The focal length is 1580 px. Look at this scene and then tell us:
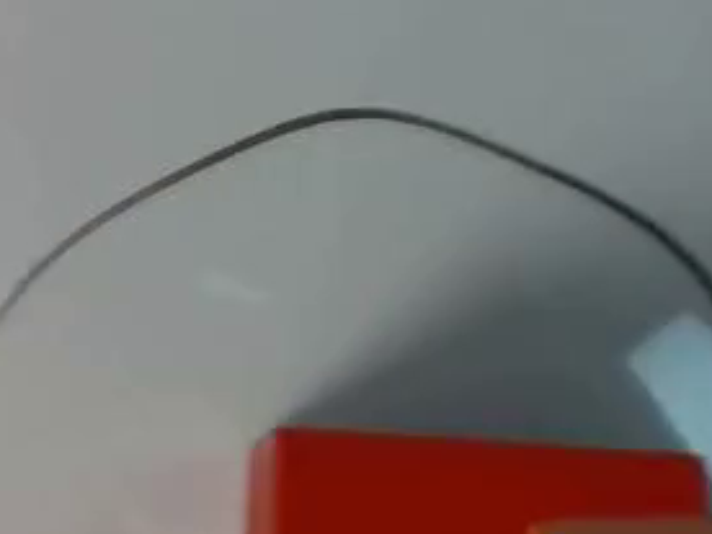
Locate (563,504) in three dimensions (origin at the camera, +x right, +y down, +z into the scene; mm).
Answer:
(24, 27, 178)

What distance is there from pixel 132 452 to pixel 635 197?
86 millimetres

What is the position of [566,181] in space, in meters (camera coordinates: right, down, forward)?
(0.032, -0.013, 0.246)

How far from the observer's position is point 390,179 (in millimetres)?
242

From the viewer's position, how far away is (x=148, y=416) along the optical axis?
0.231 meters

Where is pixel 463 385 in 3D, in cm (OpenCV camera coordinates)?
(1.6, 1.8, 23.8)

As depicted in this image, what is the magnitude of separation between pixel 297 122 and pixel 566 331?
0.052 metres

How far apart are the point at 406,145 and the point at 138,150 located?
1.60 inches

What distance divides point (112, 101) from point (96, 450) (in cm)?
5.2

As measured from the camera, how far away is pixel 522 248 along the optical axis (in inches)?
9.55

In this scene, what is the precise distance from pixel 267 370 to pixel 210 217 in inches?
0.96

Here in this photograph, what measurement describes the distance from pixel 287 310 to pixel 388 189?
0.96 inches

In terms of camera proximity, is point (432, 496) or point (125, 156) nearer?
point (432, 496)

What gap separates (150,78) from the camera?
0.241m

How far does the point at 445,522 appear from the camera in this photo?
0.579 feet

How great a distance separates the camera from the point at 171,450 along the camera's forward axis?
0.755ft

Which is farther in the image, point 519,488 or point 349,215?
point 349,215

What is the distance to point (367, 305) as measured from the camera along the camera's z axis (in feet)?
0.780

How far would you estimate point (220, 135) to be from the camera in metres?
0.240

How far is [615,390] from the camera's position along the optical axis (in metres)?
0.240
